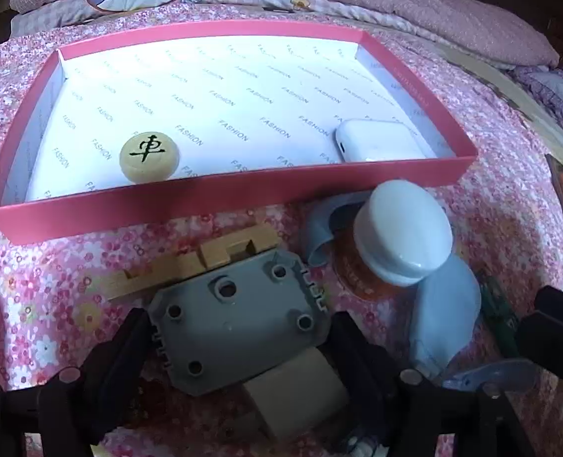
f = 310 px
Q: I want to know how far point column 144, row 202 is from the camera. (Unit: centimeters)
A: 11.9 centimeters.
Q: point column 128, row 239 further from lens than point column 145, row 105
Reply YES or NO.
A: NO.
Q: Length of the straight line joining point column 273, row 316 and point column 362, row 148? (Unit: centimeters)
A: 10.3 centimeters.
